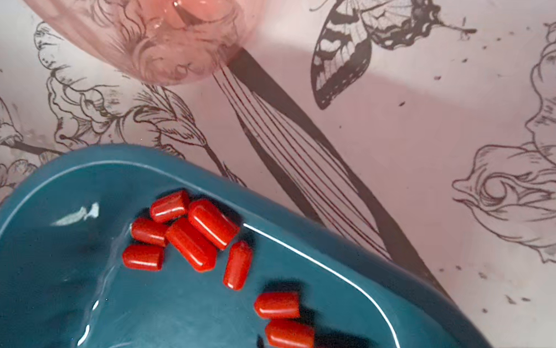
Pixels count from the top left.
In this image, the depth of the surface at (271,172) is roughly 7 inches.
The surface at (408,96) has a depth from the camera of 6 inches.
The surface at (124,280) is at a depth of 7 inches.
